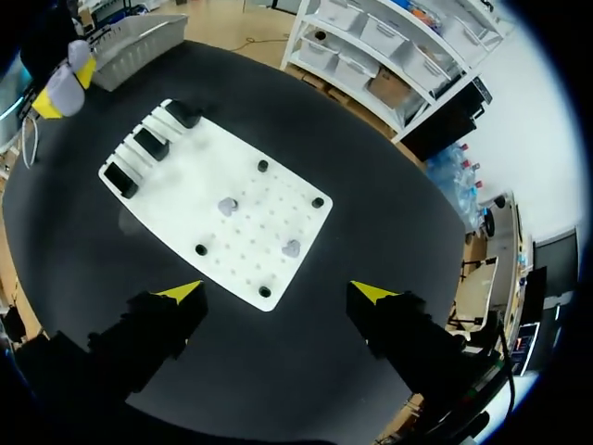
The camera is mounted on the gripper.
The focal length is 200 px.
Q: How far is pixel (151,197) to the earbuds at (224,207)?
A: approx. 10.3 cm
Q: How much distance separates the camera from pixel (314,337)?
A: approx. 20.6 cm
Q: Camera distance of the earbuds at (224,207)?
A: approx. 18.1 cm
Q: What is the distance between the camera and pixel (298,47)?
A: approx. 125.2 cm
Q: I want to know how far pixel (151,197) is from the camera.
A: approx. 19.4 cm
